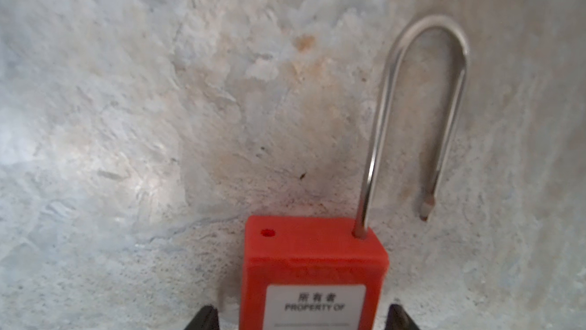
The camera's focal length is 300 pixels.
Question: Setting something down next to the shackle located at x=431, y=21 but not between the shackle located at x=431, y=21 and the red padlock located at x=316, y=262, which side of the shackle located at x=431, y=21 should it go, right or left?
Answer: Right.

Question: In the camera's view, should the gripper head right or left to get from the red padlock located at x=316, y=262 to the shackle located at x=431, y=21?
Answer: Right.

